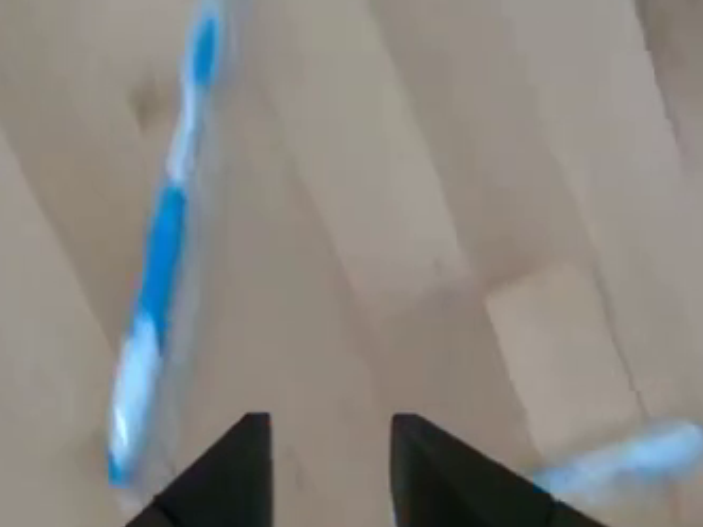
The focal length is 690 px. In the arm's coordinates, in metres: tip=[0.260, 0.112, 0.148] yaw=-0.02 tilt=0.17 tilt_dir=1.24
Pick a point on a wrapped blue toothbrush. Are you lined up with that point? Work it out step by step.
Wrapped blue toothbrush: pixel (156, 292)
Spot straight below the gripper: (280, 292)
Gap right in the image: about -0.047 m
Gap up in the image: about 0.001 m
Image right, in the arm's axes = (cos(yaw), sin(yaw)) = (cos(-0.02), sin(-0.02)) = (1.000, -0.020)
Image up, in the arm's axes = (-sin(yaw), cos(yaw)) = (0.020, 1.000)
Move = gap right * image right + gap up * image up = -0.047 * (1.000, -0.020) + 0.001 * (0.020, 1.000) = (-0.047, 0.002) m
New position = tip + move = (0.260, 0.112) + (-0.047, 0.002) = (0.213, 0.114) m
Length of the move = sqrt((-0.047)^2 + 0.002^2) = 0.047 m
Lined up (within 0.02 m)? 0.047 >= 0.02, so no
